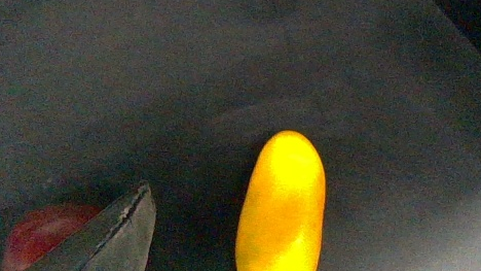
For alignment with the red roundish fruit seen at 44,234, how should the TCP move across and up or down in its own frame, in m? The sideways and vertical offset from the gripper's axis to the red roundish fruit seen at 44,234 is 0.16 metres to the left and 0.14 metres down.
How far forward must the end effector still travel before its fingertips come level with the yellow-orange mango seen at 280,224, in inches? 4 inches or so.
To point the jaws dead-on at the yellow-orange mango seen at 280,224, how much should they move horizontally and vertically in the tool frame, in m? Move the gripper 0.01 metres to the left and 0.13 metres down.
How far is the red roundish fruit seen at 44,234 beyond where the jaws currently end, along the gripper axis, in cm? 11 centimetres from the fingertips.
